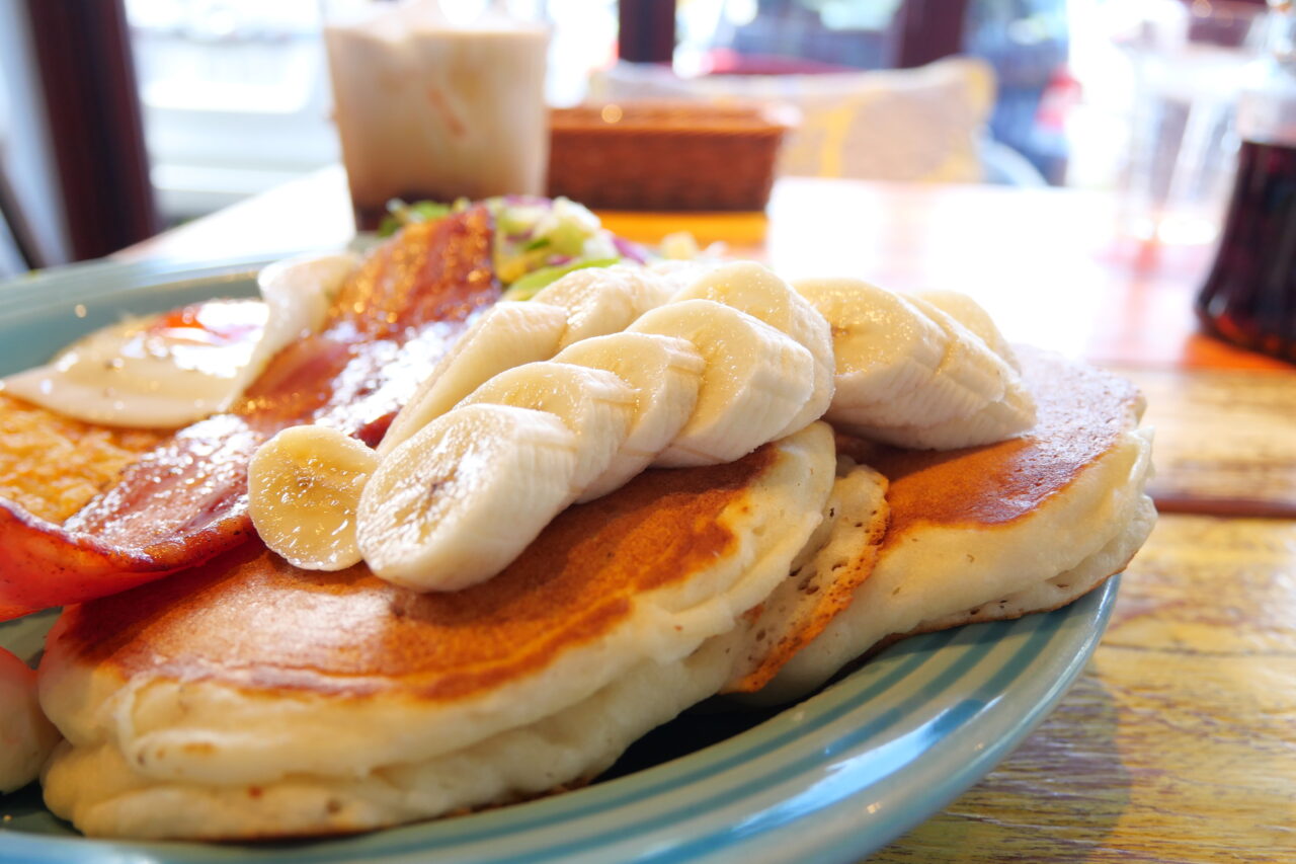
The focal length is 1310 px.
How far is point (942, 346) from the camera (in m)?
0.251
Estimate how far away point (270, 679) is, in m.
0.202
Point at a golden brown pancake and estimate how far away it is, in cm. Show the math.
Location: (416, 664)
Endpoints: (54, 762), (818, 522)
Size in the image = √((818 - 54)² + (762 - 522)²) = 801 px
Physical size ≈ 12.8 cm
Distance = focal length × physical size / size in the image = 1310 × 12.8 / 801 = 20.9 cm
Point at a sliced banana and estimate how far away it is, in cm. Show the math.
Location: (467, 494)
Endpoints: (366, 559), (570, 429)
Size in the image = √((570 - 366)² + (559 - 429)²) = 242 px
Physical size ≈ 3.9 cm
Distance = focal length × physical size / size in the image = 1310 × 3.9 / 242 = 21.1 cm
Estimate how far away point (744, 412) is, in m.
0.228
